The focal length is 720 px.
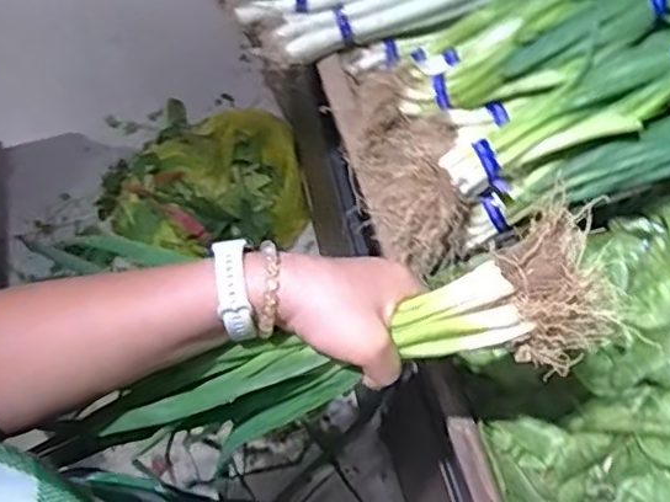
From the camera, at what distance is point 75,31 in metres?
1.928

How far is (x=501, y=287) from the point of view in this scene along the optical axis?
41.9 cm

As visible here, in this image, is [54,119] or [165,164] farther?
[54,119]

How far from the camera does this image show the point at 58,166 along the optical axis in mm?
1553

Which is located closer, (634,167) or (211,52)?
(634,167)

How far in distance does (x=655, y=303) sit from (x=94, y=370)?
498 mm

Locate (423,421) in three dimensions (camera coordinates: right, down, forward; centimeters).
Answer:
(17.1, 33.1, 139.0)

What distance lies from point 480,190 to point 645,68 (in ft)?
0.538

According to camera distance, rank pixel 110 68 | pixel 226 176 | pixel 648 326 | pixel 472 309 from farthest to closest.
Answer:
pixel 110 68, pixel 226 176, pixel 648 326, pixel 472 309

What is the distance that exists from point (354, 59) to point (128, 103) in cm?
151.6

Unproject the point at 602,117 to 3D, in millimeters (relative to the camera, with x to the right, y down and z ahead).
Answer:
(224, -112, 601)

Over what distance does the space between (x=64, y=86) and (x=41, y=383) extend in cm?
182.0

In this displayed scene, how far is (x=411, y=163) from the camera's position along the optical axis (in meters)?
0.618

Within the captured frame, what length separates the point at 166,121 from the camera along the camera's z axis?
5.235 ft

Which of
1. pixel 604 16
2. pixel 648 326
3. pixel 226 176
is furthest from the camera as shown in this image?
pixel 226 176

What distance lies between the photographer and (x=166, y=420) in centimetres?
46.7

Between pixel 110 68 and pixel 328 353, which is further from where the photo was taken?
pixel 110 68

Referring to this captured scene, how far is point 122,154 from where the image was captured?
1.568 m

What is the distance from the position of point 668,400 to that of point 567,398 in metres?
0.086

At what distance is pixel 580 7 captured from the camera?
1.975ft

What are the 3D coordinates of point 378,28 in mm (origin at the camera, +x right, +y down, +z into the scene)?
(47, -242, 780)

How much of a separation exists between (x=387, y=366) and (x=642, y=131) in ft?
1.085

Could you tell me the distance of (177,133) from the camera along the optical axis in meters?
1.545
